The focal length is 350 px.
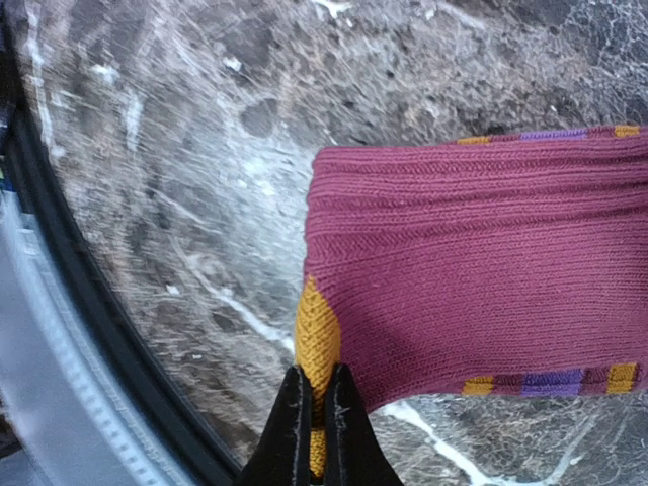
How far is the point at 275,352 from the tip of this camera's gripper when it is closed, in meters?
0.058

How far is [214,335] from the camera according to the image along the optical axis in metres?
0.147

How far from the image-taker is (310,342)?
7.9 centimetres

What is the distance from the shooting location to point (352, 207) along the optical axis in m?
0.088

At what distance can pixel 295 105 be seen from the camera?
0.388 ft

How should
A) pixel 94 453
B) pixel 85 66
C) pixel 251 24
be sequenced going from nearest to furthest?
pixel 251 24
pixel 85 66
pixel 94 453

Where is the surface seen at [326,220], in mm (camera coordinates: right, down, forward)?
(3, -6, 89)

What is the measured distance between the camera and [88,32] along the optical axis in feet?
0.552

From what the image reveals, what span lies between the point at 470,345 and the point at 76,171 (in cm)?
22.8

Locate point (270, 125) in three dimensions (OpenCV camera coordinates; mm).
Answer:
(-16, -44, 123)

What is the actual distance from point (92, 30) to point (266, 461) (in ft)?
0.828

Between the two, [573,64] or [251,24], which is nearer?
[573,64]

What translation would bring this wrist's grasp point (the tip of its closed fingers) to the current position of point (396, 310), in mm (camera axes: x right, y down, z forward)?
(20, -13, 7)

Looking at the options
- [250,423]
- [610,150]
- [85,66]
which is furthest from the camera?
[85,66]

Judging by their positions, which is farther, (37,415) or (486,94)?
(37,415)

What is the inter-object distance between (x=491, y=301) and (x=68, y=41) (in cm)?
29.7

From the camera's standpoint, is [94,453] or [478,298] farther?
[94,453]

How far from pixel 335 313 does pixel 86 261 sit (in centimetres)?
18.1

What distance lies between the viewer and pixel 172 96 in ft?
0.464

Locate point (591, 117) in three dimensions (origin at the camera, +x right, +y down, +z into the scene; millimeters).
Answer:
(86, -39, 79)

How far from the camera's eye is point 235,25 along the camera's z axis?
0.407ft

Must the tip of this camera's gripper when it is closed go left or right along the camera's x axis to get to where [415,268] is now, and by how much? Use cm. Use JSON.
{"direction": "right", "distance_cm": 2.5}

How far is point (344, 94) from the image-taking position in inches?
4.35

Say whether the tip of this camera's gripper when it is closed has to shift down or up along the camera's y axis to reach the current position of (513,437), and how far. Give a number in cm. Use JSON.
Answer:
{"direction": "down", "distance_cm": 4.2}

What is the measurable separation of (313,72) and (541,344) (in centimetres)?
11.5

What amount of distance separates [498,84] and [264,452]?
113mm

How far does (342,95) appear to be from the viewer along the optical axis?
11.1 cm
